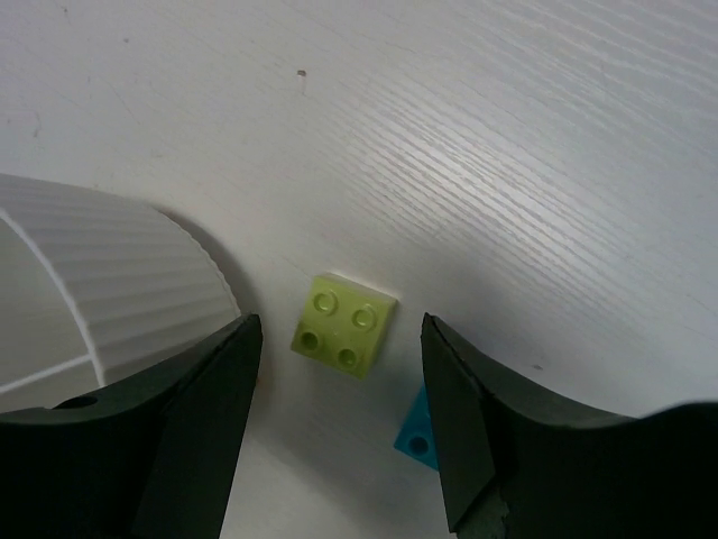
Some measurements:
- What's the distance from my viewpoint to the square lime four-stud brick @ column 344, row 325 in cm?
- I'd say 17.0 cm.
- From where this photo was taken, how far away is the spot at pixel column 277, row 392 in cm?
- 19.8 cm from the camera.
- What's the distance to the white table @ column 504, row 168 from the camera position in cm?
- Estimated at 16.9 cm.
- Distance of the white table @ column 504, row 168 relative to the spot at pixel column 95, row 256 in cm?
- My estimate is 14.4 cm.
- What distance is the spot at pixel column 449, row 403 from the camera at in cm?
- That's 10.7 cm.
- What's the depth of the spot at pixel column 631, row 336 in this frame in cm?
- Maybe 16.3 cm.
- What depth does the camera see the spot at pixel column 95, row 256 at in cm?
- The spot at pixel column 95, row 256 sits about 13.0 cm away.
